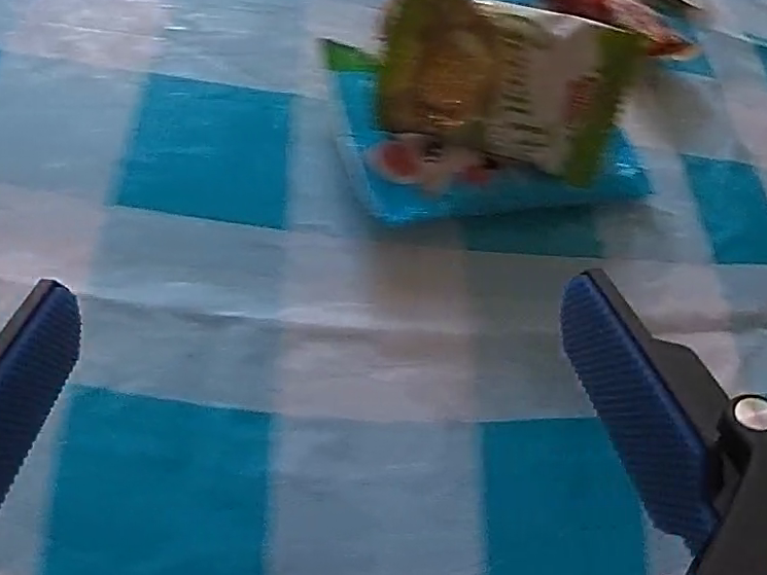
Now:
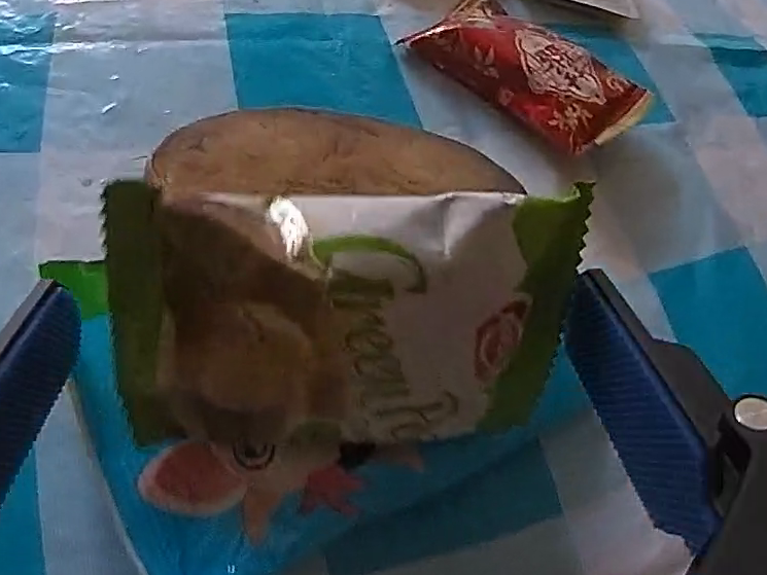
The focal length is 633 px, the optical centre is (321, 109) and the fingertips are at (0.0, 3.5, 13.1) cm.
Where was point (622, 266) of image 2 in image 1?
[661, 142]
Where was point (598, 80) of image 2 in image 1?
[661, 30]
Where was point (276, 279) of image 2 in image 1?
[478, 22]
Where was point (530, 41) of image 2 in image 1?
out of view
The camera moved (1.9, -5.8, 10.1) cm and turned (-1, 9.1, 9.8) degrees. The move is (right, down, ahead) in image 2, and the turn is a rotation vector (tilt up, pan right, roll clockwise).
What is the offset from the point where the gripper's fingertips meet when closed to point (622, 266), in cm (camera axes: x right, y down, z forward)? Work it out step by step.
Match in image 1: (661, 142)
Lens distortion: too large to triangulate
Estimated depth ≈ 16.8 cm
Right of the camera ≈ 8.9 cm
Down from the camera ≈ 4.7 cm
From the fingertips = (right, down, depth) − fingertips = (8.9, 4.7, 16.8) − (0.0, 3.5, 13.1) = (8.9, 1.2, 3.7) cm
Between the fingers? no
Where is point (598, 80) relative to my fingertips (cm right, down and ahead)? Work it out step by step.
Match in image 1: (661, 30)
Lens distortion: too large to triangulate
Estimated depth ≈ 19.8 cm
Right of the camera ≈ 9.3 cm
Down from the camera ≈ -1.0 cm
From the fingertips = (right, down, depth) − fingertips = (9.3, -1.0, 19.8) − (0.0, 3.5, 13.1) = (9.3, -4.5, 6.7) cm
Between the fingers? no
